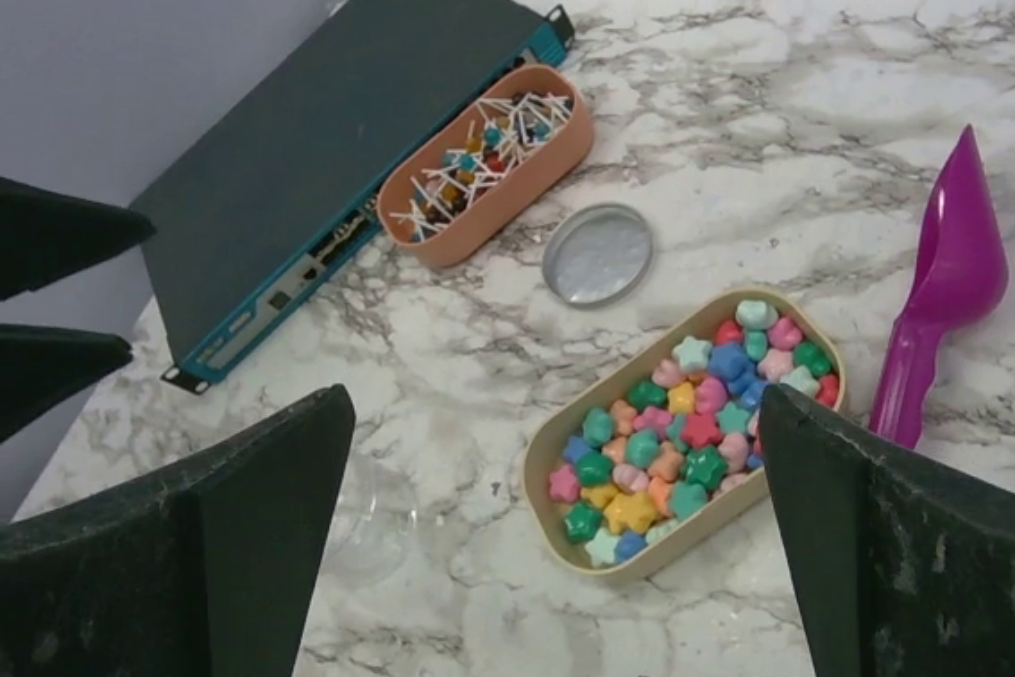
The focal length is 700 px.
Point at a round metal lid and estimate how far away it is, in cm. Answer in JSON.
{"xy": [598, 255], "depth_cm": 52.0}
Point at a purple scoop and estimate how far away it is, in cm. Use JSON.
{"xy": [960, 264], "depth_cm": 34.9}
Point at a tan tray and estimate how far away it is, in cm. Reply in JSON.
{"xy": [543, 455], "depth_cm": 43.0}
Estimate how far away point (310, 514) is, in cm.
13.6
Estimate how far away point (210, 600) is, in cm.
9.8
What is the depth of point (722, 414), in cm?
40.1
